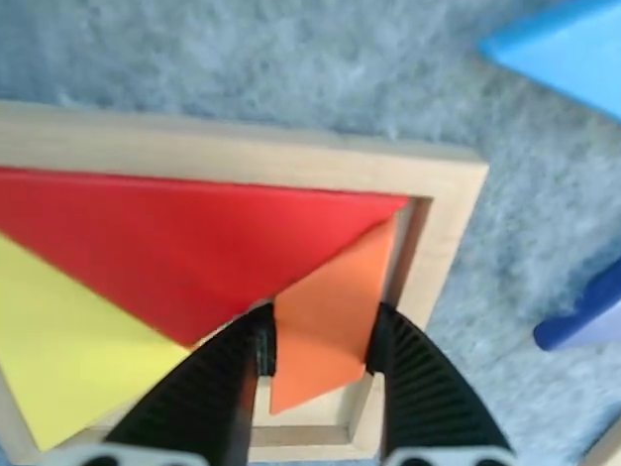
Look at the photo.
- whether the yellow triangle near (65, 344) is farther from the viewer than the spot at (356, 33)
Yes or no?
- yes
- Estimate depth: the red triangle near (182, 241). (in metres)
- 0.096 m, roughly.
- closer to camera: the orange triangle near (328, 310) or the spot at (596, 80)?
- The spot at (596, 80), it seems.
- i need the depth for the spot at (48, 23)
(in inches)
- 3.1 in or so.
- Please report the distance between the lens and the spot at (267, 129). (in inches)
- About 3.5 in.
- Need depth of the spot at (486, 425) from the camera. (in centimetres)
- It's 8.1 cm away.
